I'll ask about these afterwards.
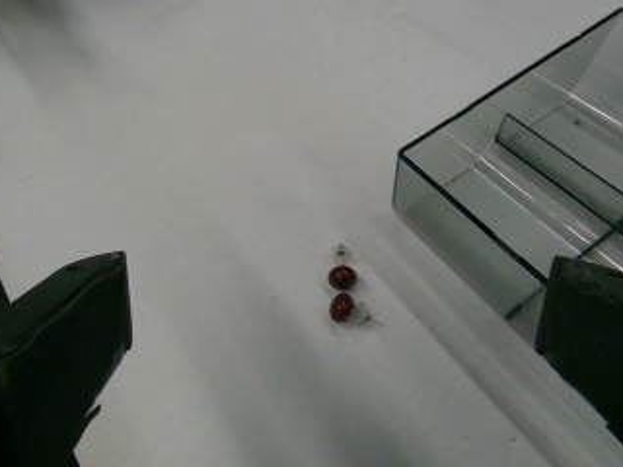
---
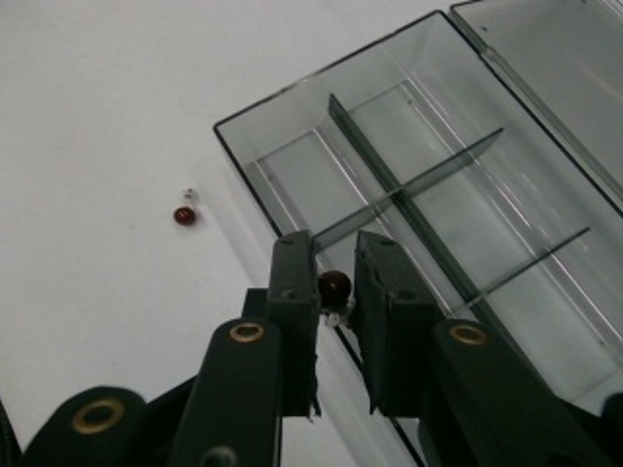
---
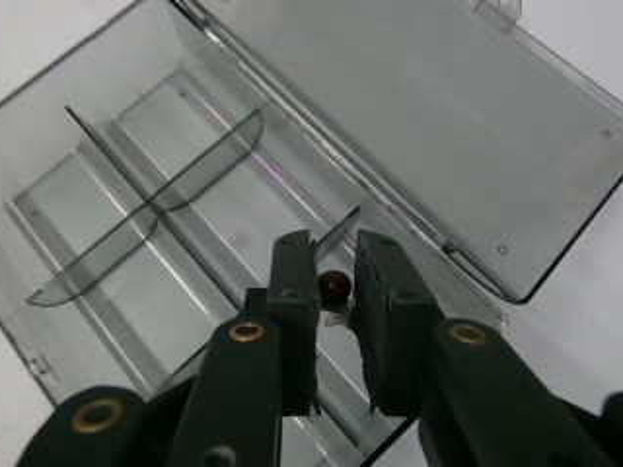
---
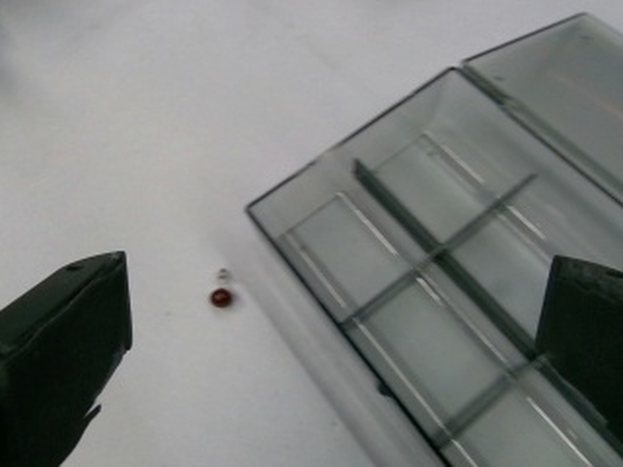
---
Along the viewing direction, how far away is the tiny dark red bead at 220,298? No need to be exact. roughly 21 cm
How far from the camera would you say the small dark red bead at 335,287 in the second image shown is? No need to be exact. roughly 9 cm
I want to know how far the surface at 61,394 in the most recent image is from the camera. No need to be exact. roughly 6 cm
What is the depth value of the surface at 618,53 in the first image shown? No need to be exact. roughly 19 cm
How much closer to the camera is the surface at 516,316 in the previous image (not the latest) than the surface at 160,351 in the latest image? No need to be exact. 3 cm
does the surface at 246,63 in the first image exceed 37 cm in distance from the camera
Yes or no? no
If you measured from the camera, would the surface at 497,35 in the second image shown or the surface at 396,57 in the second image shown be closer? the surface at 396,57 in the second image shown
